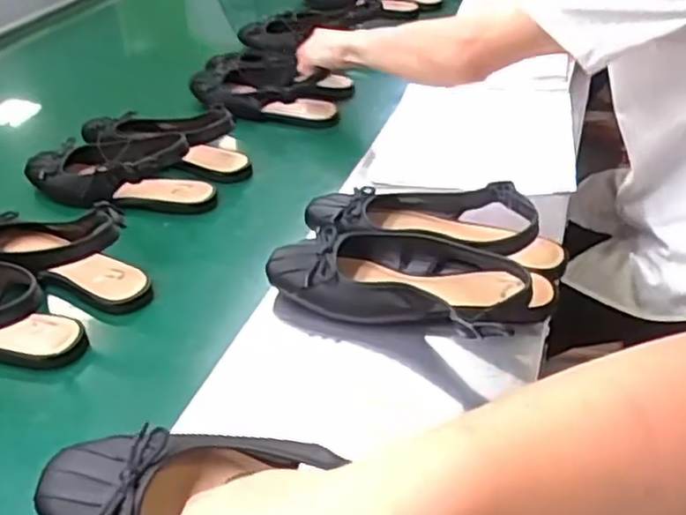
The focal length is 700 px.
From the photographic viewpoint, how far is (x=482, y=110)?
104.7 centimetres

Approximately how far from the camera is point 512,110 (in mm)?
1044

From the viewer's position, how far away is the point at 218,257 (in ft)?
2.478

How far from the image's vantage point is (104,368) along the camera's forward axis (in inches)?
23.81

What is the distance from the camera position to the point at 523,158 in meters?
1.132

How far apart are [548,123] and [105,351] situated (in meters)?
0.746

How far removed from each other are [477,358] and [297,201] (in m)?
0.288

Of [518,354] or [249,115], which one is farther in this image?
[249,115]

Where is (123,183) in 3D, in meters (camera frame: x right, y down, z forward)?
(-0.258, -0.086, 0.817)

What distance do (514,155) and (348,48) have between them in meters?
0.351

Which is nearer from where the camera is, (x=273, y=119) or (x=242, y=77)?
(x=273, y=119)

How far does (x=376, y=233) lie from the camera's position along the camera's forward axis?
2.071 feet

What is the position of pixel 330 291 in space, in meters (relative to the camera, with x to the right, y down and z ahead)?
(-0.011, 0.029, 0.585)

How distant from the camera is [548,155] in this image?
1.127m

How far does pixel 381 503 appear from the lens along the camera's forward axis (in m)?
0.324

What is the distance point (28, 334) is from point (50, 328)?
1.9 centimetres

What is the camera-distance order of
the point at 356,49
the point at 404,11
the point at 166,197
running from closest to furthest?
the point at 166,197
the point at 356,49
the point at 404,11

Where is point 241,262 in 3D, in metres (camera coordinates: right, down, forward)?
(-0.108, 0.005, 0.738)

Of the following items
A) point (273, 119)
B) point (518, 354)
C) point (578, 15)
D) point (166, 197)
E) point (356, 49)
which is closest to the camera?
point (518, 354)

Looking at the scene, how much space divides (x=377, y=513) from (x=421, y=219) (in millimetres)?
412

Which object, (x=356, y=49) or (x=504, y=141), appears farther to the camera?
(x=504, y=141)

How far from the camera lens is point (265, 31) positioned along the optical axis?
131.4cm

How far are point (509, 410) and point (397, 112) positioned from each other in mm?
777
